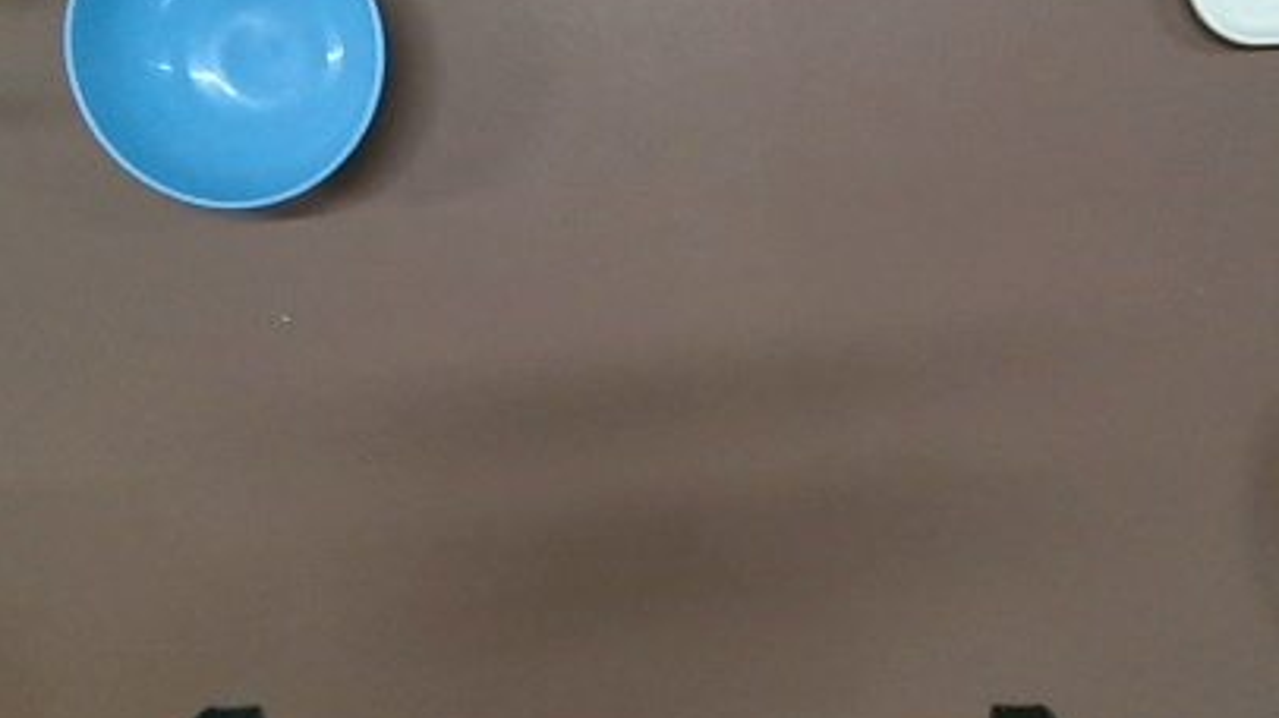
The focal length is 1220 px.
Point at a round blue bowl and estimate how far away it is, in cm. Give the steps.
Position in the image: (228, 29)
Endpoints: (67, 47), (382, 47)
Apparent span = 382 - 67 = 315 px
Real span ≈ 13.0 cm
Distance = focal length · real span / apparent span = 1220 · 13.0 / 315 = 50.3 cm
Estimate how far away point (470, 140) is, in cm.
57.1
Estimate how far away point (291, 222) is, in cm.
57.5
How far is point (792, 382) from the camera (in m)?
0.590
